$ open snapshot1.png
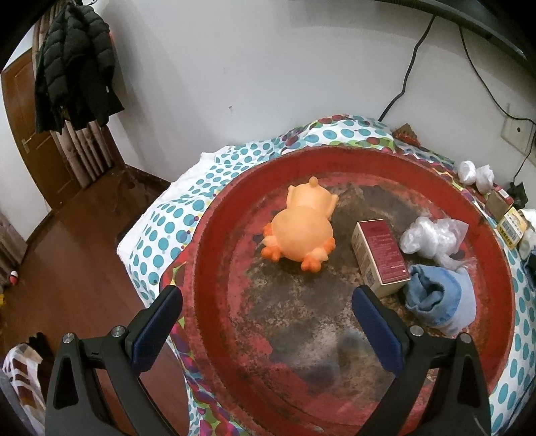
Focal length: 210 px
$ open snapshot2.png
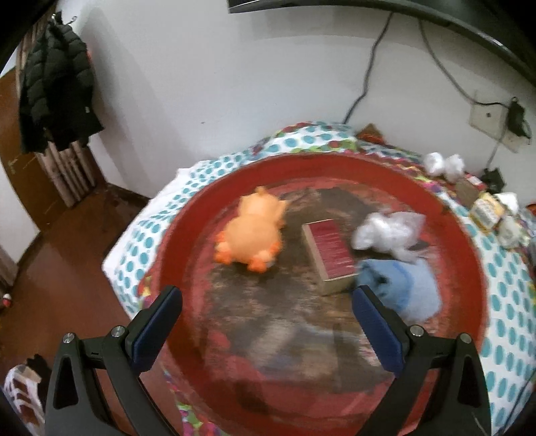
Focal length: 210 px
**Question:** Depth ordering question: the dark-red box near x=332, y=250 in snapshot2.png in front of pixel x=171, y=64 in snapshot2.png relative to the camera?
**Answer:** yes

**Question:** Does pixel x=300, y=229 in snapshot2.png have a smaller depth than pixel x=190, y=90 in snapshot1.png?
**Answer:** yes

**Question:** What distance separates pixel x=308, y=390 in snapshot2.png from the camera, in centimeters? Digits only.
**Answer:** 11.4

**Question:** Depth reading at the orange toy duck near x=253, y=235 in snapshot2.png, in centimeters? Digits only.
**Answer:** 17.2

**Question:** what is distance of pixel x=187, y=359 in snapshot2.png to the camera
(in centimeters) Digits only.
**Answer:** 12.3

